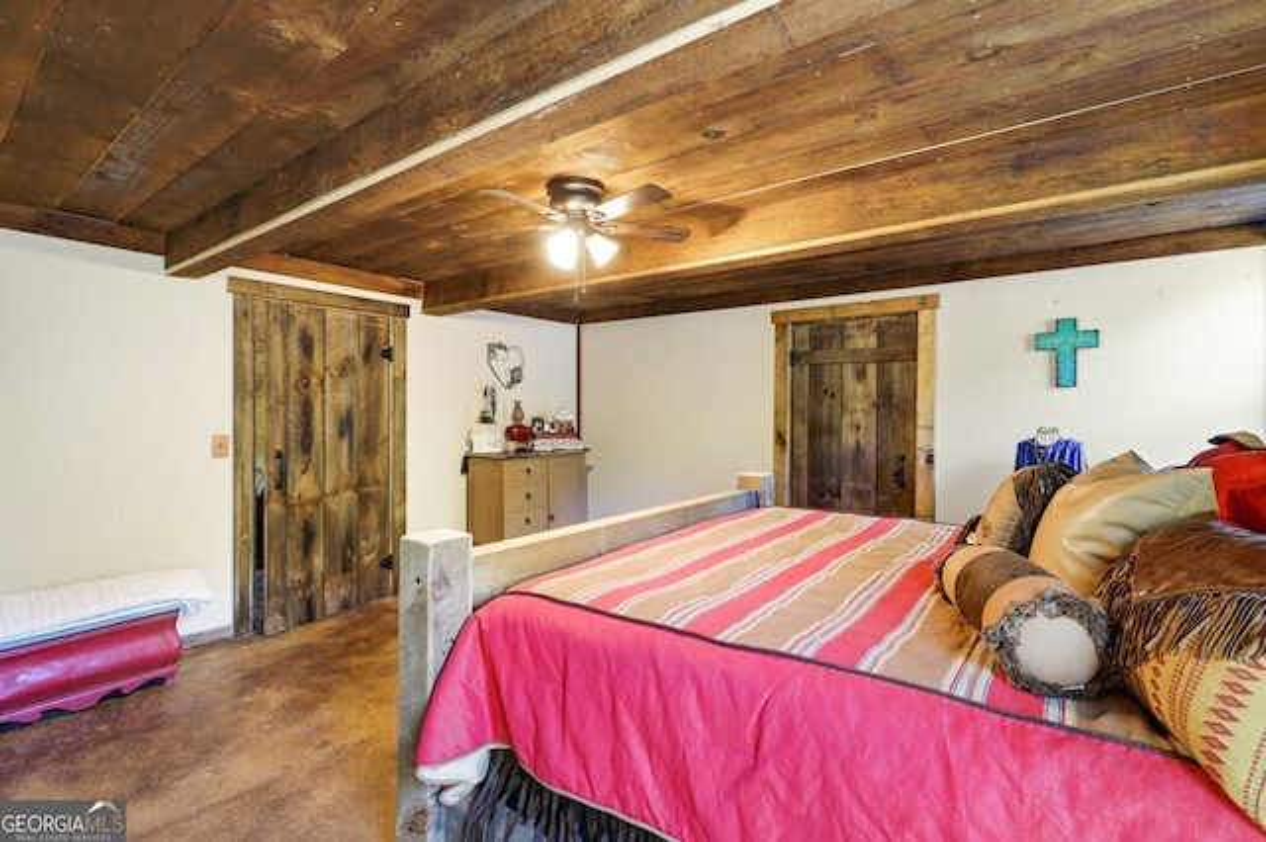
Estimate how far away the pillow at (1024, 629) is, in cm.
100.3
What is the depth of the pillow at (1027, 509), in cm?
172.2
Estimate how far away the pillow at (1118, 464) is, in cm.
153.9
